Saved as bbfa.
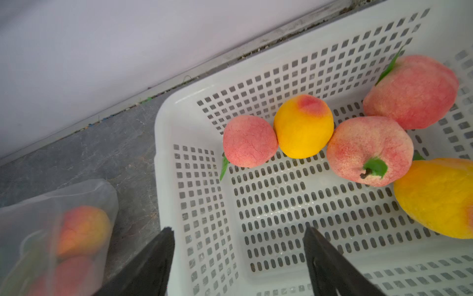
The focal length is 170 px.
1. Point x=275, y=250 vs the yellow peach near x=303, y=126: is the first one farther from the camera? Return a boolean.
True
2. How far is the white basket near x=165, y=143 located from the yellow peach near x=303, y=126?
Around 15.3 cm.
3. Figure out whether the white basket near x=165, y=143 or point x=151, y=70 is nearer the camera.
The white basket near x=165, y=143.
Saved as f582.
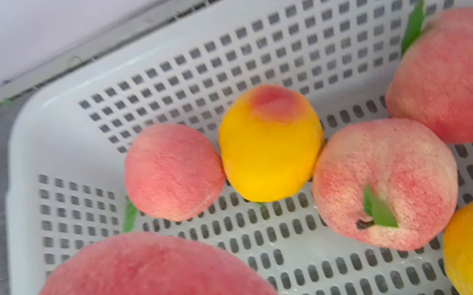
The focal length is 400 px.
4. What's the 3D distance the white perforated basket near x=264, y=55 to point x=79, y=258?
Around 21.6 cm.
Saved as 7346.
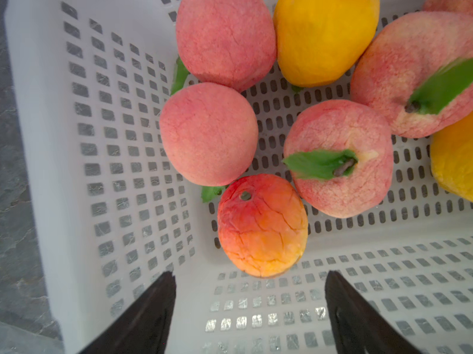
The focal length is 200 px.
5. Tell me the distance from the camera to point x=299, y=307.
Around 13.6 cm.
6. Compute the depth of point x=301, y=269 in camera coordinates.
Around 16.4 cm.
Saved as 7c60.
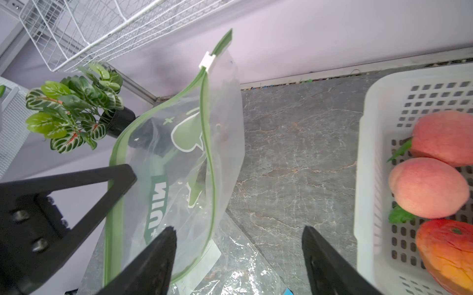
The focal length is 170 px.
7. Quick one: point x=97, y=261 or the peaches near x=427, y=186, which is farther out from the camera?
Point x=97, y=261.
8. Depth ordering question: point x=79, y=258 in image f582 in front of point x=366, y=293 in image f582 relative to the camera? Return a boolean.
True
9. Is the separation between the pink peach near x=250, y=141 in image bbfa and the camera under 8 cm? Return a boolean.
False
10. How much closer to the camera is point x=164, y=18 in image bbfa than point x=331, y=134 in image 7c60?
9.4 cm.
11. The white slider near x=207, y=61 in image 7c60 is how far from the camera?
Around 12.7 cm.
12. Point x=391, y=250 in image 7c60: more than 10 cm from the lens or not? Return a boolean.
True
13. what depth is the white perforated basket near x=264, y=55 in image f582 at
Around 27.6 cm.
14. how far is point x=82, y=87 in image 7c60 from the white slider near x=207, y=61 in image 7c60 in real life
Around 40.0 cm.
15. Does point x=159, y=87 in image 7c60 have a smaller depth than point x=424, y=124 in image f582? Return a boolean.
False
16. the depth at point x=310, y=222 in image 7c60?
Around 29.5 cm.
